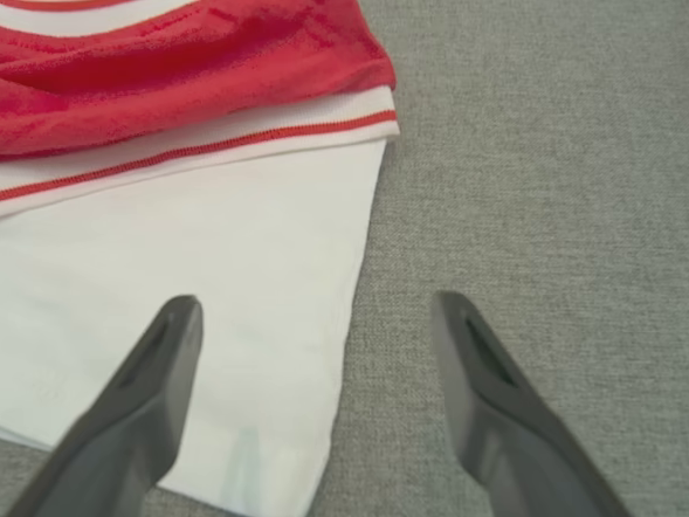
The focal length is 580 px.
- Is the distance from the camera to the surface at (366, 36) smaller than the distance from the camera to the surface at (130, 314)? Write 1 for yes and 0 for no.
- 0
- closer to camera: the surface at (614, 439) or the surface at (467, 366)?
- the surface at (467, 366)
- If I'm looking through this camera, how far away is the surface at (34, 241)?
- 164 mm
- The surface at (353, 296): more than 80 mm from the lens or not? Write 1 for yes and 0 for no.
- 1
- How far from the camera would you say the surface at (539, 204) is?
- 186 mm
